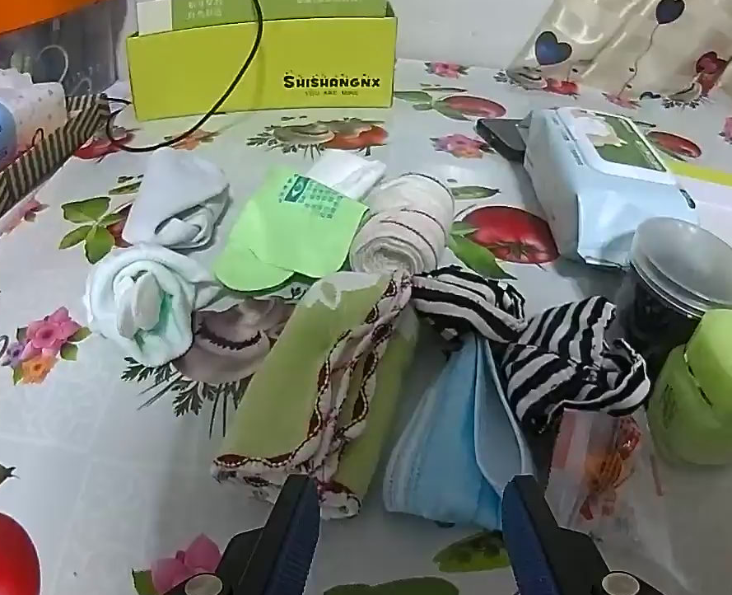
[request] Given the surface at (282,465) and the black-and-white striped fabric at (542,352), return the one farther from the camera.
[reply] black-and-white striped fabric at (542,352)
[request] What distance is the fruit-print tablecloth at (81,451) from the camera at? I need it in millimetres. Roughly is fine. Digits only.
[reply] 180
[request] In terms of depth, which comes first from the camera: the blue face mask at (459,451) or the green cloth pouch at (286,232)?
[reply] blue face mask
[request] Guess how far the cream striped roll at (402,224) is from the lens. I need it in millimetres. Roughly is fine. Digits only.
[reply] 230
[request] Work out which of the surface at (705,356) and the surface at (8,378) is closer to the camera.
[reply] surface at (705,356)
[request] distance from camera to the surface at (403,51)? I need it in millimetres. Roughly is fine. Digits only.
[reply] 578
